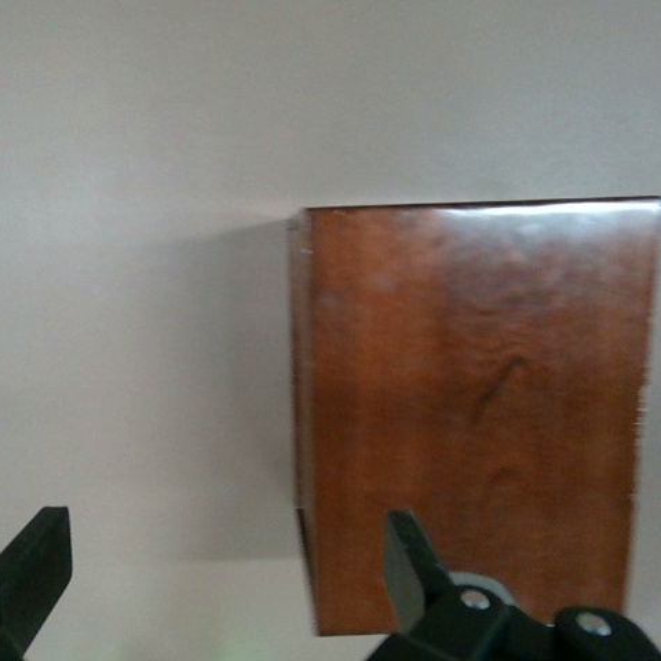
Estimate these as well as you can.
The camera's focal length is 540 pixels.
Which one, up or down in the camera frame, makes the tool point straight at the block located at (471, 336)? up
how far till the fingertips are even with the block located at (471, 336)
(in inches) 9.3 inches
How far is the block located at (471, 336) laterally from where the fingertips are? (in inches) right 6.6 inches
